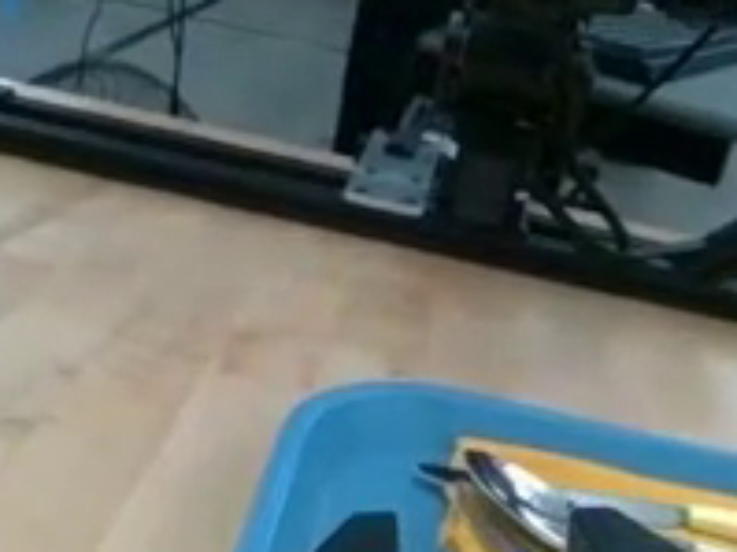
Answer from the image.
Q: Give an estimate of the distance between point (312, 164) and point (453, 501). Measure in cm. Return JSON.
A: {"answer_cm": 41}
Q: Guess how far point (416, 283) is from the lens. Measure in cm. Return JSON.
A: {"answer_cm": 69}
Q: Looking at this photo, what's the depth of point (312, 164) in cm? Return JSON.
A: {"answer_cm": 82}
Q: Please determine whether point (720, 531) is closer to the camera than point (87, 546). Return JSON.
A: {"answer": false}
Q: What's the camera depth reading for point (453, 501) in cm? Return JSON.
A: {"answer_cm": 45}
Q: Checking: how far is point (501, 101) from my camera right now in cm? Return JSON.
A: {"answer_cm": 73}
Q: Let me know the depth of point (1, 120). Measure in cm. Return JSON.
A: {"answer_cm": 77}
